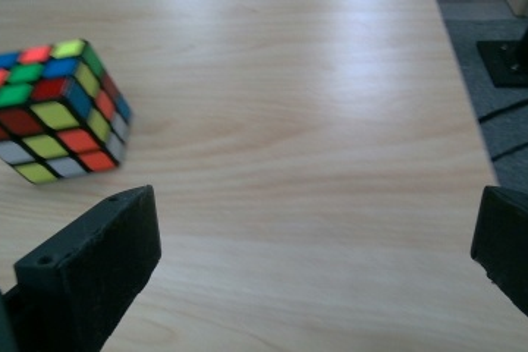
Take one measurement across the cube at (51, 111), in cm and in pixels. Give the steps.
Real span ≈ 7.9 cm
Endpoints: (38, 45), (65, 176)
Apparent span = √((65 - 38)² + (176 - 45)²) = 134 px
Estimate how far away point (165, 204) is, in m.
0.18
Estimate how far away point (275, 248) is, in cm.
15.6
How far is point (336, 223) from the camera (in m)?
0.16
